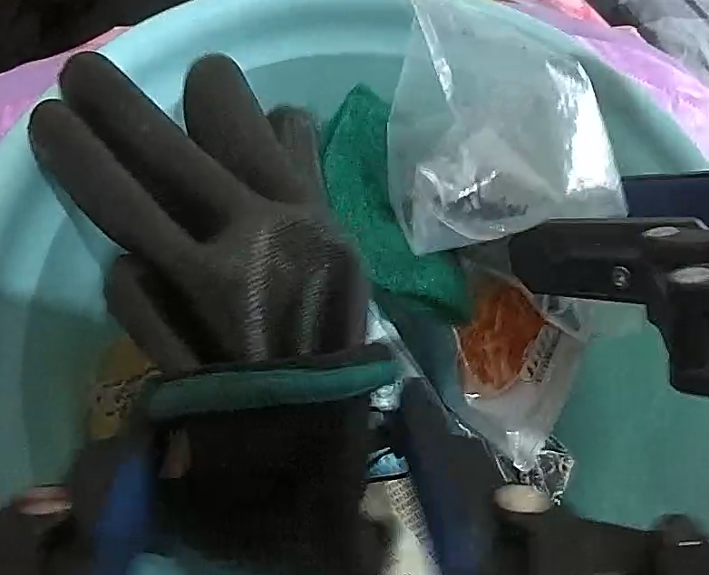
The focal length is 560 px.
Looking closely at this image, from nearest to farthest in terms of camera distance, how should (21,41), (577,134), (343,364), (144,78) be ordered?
(343,364) < (577,134) < (144,78) < (21,41)

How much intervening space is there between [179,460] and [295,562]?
0.03m

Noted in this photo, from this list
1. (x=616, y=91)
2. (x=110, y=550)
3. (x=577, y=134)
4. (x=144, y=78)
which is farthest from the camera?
(x=616, y=91)

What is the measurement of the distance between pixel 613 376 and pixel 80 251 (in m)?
0.21

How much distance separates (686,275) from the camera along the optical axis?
0.08m

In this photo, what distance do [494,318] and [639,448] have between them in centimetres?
8.5

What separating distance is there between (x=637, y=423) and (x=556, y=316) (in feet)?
0.22

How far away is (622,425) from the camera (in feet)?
0.68

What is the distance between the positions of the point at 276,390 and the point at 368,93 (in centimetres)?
12.9

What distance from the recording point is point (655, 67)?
0.35 m

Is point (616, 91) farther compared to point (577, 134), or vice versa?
point (616, 91)

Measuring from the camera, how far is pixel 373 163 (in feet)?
0.57

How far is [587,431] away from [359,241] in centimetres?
13.9

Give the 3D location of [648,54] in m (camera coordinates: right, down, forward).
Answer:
(0.229, -0.168, 0.353)

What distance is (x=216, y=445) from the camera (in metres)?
0.11

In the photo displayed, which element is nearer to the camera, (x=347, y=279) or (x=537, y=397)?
(x=347, y=279)

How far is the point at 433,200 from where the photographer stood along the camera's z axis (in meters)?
0.13

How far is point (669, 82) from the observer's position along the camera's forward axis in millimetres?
343

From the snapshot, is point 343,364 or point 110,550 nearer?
point 110,550

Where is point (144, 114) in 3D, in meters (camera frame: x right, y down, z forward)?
(-0.052, -0.043, 0.127)

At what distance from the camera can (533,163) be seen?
124mm

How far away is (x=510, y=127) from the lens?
126mm

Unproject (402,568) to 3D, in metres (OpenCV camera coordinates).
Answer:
(0.017, 0.089, 0.162)
